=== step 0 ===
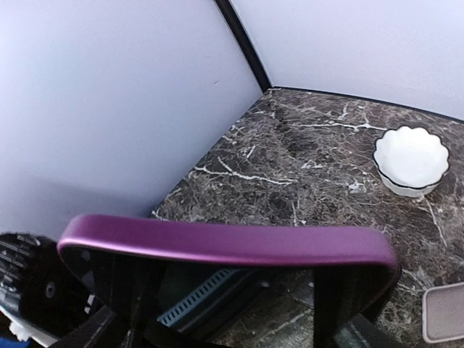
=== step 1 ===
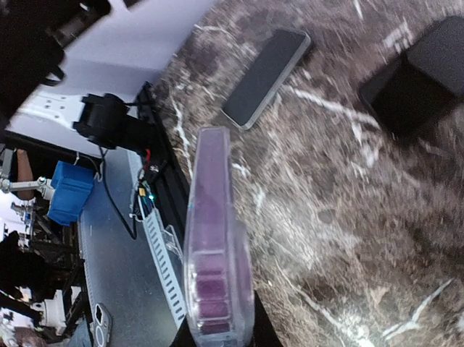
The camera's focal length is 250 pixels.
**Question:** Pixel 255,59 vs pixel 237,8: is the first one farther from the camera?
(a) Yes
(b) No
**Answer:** b

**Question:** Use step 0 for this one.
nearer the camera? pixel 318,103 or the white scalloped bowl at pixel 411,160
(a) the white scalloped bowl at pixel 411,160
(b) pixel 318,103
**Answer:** a

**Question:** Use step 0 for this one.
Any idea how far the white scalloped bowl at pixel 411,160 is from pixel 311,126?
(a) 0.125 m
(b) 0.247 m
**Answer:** b

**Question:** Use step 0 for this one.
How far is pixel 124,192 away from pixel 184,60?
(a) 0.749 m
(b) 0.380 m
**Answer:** b

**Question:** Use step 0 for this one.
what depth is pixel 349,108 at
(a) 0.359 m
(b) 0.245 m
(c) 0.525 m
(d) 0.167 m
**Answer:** c

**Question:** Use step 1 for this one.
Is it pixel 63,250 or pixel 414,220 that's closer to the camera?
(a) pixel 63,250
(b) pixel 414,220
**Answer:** b

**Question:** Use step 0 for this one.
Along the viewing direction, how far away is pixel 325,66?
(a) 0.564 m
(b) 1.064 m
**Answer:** a

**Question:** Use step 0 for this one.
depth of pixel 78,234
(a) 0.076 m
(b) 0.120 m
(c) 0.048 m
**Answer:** c

